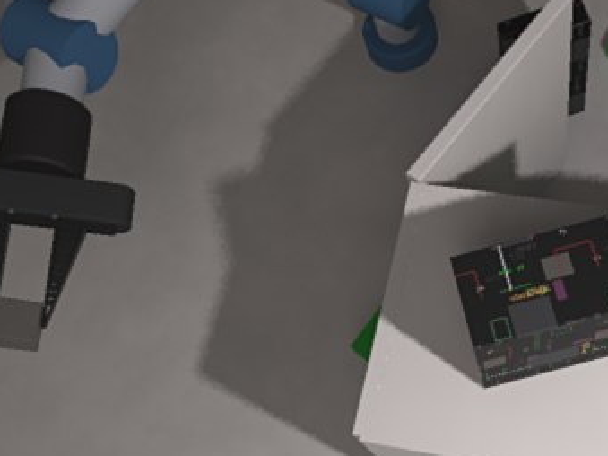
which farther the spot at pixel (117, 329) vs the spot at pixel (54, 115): spot at pixel (117, 329)
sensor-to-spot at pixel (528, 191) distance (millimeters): 918
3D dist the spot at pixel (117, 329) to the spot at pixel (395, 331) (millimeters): 496
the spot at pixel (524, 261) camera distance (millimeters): 526
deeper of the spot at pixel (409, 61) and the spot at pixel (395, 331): spot at pixel (409, 61)
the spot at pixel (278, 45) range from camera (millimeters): 1155
